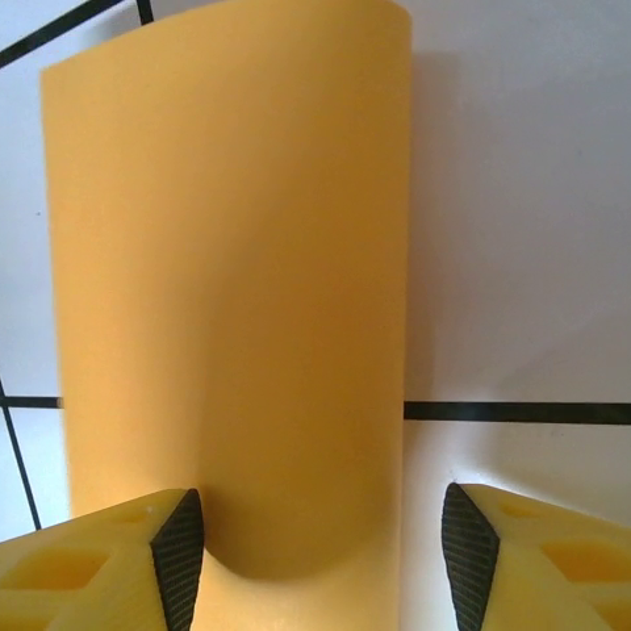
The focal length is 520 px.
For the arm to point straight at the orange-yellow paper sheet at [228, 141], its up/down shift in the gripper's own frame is 60 millimeters up.
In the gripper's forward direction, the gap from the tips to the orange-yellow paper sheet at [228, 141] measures 29 millimeters.
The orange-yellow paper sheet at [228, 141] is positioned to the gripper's left.
